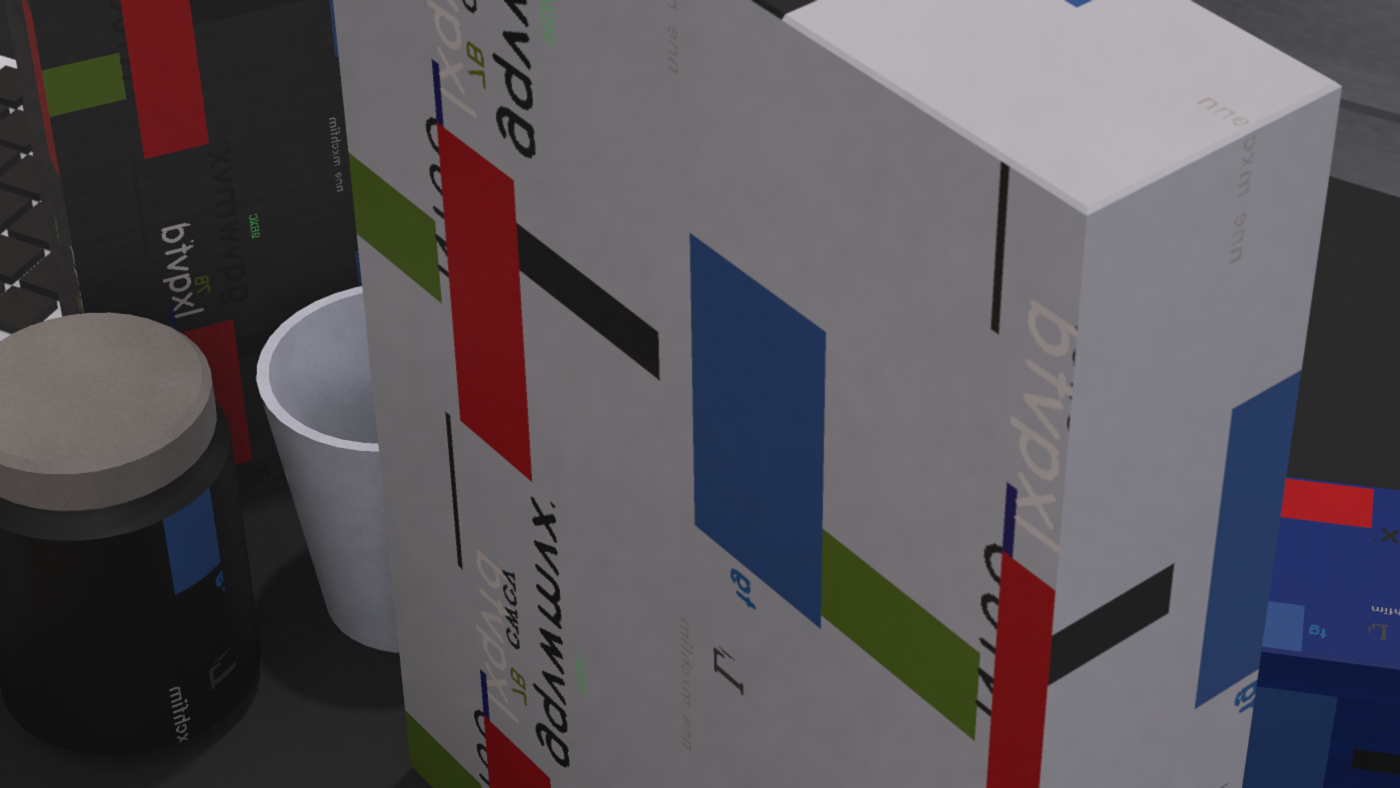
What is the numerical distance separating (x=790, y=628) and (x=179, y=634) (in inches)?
8.64

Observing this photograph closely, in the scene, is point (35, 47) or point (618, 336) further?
point (35, 47)

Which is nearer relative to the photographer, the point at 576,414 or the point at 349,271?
the point at 576,414

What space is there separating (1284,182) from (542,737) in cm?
26.6

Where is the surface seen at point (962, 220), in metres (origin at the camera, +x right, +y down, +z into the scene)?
(0.041, -0.027, 0.469)

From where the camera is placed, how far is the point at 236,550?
29.24 inches

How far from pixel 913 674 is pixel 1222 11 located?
3.433ft

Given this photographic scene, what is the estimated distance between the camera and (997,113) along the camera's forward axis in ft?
1.52

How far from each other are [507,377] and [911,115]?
17.2 cm

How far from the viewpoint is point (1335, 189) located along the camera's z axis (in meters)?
0.94

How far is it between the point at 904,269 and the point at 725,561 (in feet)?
0.35

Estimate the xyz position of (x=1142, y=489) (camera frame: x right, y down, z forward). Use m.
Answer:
(0.072, 0.016, 0.492)

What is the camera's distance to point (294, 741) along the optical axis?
761 mm

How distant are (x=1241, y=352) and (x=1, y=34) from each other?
2.084 feet

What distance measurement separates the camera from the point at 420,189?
61.7 centimetres

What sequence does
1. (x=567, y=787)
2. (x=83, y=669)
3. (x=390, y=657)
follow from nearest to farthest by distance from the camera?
(x=567, y=787) → (x=83, y=669) → (x=390, y=657)

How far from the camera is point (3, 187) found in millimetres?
927

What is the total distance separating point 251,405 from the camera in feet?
2.70

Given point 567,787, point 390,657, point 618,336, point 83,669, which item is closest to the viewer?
point 618,336

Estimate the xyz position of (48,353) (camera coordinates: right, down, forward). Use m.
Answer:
(-0.157, -0.010, 0.728)

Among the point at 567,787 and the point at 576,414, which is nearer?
the point at 576,414

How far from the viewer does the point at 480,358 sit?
24.68 inches

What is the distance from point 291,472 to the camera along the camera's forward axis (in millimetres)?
755
